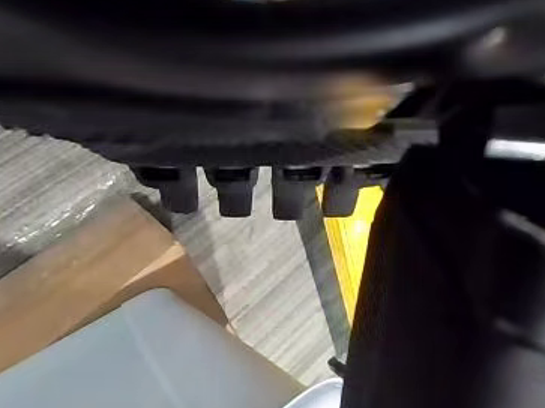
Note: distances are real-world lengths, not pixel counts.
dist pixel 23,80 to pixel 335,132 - 4.1cm
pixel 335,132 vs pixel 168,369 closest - pixel 335,132
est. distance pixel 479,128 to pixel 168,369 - 48.3cm
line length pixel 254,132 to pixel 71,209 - 77.7cm
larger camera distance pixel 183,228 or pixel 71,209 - pixel 183,228
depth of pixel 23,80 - 5.3cm
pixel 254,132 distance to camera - 6.4cm
